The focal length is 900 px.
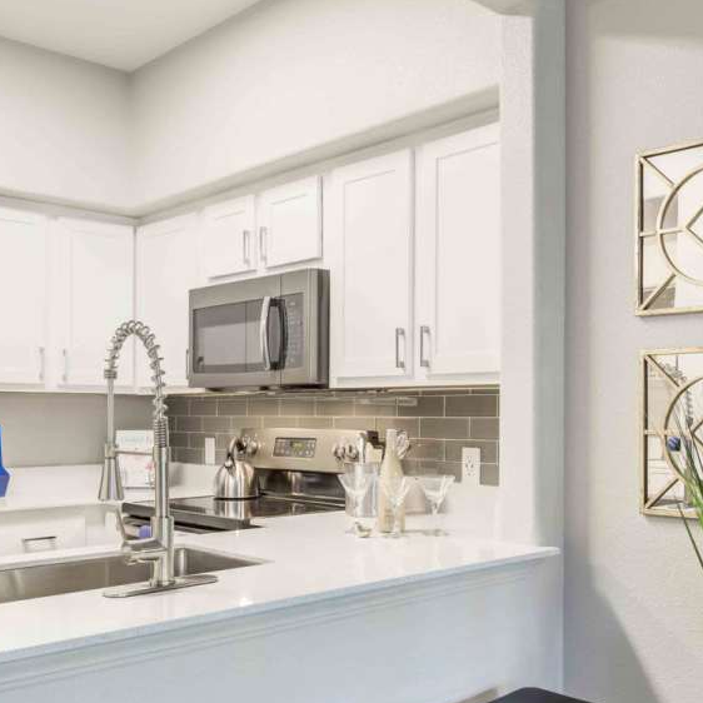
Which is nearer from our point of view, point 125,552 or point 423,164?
point 125,552

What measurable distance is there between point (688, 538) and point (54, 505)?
243 centimetres

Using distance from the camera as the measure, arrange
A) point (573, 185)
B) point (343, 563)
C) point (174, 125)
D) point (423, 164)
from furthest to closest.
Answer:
point (174, 125) → point (423, 164) → point (573, 185) → point (343, 563)

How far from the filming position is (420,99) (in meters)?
2.74

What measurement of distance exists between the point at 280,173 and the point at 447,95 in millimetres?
889

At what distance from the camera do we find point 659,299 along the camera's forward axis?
2161 millimetres

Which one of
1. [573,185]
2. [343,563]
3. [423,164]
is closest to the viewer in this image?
[343,563]

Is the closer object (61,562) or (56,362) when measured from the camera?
(61,562)

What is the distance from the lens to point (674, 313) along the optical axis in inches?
83.9

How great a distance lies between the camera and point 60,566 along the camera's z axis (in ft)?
6.94

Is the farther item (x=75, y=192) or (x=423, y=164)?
(x=75, y=192)

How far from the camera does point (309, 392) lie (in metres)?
3.52

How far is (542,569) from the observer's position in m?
2.25

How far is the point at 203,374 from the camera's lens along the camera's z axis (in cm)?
355

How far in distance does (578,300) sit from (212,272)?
1.75 m

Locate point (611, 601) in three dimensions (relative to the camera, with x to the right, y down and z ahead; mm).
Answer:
(652, 627, 2213)

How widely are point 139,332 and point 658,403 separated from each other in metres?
1.21

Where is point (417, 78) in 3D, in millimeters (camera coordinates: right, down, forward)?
(194, -801, 2763)

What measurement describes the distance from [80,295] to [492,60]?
217cm

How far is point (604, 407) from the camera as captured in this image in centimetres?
226

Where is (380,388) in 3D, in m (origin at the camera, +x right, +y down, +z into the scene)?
(0.10, 0.13, 3.01)

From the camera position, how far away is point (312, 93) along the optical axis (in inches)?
123

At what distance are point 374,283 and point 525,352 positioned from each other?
0.79m
